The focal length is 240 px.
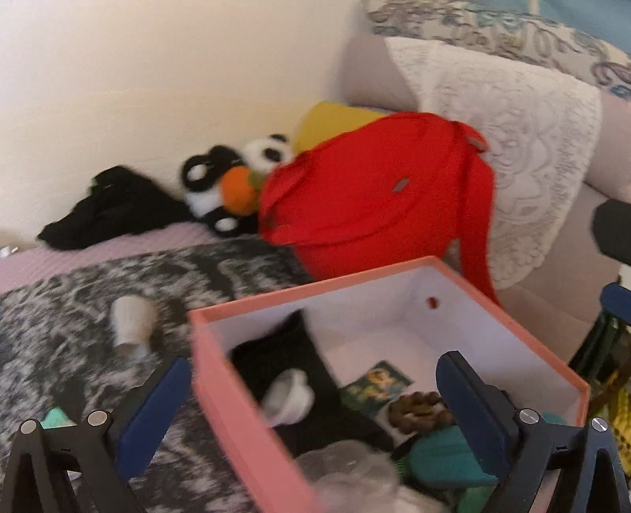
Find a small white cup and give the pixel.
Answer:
(290, 396)

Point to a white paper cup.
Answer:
(132, 321)

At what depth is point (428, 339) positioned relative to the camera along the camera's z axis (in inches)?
14.74

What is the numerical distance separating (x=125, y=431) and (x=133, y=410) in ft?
0.035

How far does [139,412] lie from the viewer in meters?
0.064

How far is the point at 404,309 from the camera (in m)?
0.398

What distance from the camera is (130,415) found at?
0.060m

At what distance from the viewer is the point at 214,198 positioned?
0.414m

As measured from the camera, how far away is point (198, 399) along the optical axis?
0.765 feet

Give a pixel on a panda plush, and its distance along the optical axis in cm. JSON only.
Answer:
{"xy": [233, 177], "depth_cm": 39.9}

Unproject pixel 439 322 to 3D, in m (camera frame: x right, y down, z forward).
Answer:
(0.204, 0.092, 0.359)

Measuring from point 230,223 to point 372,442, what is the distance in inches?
15.64

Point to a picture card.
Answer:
(375, 384)

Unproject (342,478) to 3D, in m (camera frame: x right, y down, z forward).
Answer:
(0.031, 0.210, 0.181)

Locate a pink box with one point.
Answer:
(252,402)

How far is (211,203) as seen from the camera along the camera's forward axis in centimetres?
41.8

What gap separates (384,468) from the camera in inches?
7.58

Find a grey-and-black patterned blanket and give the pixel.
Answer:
(59, 315)
